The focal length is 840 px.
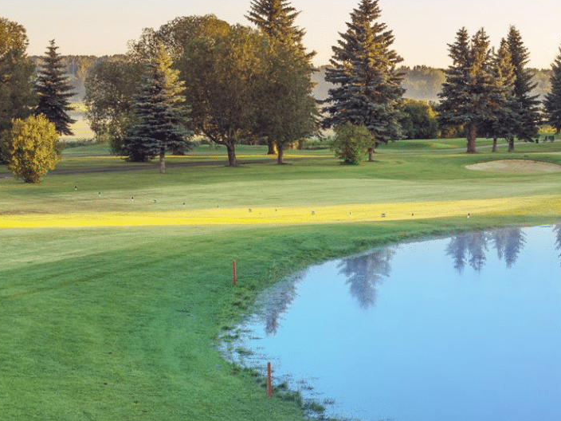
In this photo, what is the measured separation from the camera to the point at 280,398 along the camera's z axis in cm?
1423

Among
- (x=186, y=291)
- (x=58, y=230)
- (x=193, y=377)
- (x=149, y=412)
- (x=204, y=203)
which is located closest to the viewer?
(x=149, y=412)

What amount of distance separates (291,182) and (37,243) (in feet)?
95.4

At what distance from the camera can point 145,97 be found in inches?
2572

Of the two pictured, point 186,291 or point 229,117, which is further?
point 229,117

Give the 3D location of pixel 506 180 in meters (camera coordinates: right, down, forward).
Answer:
(15.40, -2.03, 57.96)

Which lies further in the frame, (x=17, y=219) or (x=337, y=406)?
(x=17, y=219)

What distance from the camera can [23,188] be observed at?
51349 millimetres

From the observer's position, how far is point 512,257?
2895 centimetres

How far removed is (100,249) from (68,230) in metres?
5.10

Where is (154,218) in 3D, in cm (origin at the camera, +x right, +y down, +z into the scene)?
(-564, 34, 3727)

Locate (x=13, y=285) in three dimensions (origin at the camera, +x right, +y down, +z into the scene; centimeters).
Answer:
(-633, 179, 1965)

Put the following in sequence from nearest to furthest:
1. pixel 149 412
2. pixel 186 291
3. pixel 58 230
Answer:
1. pixel 149 412
2. pixel 186 291
3. pixel 58 230

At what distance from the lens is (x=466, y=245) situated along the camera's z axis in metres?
31.2

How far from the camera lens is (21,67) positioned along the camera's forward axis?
75023mm

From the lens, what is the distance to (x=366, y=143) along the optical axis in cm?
7185

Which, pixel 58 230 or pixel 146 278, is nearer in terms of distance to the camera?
pixel 146 278

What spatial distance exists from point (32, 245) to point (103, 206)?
722 inches

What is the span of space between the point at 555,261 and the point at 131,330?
54.8 feet

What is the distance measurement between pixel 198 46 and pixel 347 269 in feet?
163

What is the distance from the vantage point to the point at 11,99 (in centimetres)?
7227

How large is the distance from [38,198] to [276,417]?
121 ft

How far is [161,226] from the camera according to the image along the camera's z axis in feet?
105
